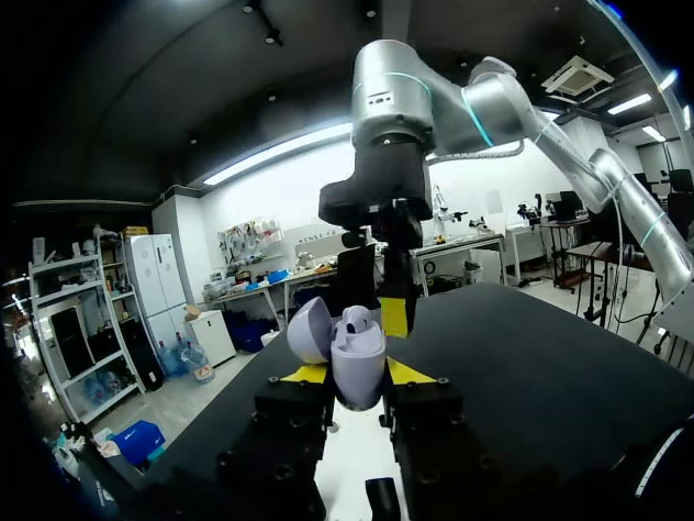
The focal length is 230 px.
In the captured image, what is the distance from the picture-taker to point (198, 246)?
327.1 cm

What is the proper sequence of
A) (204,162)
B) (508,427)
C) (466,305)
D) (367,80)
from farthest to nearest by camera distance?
(204,162)
(466,305)
(367,80)
(508,427)

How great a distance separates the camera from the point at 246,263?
3.342 meters

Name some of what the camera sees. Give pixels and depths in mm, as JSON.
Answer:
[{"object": "lavender earbud case", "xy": [356, 369], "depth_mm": 90}]

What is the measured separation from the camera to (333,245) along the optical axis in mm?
3140

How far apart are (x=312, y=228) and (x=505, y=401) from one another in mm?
3150

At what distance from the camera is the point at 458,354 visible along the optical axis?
32.0 centimetres

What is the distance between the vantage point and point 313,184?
317.3cm

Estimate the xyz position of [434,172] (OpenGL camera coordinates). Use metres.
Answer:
(1.173, 1.227, -2.855)

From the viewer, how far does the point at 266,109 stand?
2.626 m

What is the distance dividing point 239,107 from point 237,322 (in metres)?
3.047

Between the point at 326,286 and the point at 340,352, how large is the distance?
2.285 metres

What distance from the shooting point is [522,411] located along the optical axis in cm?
15.3

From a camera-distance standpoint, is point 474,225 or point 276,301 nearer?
point 474,225

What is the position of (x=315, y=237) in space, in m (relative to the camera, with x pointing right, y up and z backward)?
(-0.435, 0.314, -3.199)

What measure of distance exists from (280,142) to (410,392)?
3241mm

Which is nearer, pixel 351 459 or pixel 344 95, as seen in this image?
pixel 351 459

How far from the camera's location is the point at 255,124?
2693 millimetres
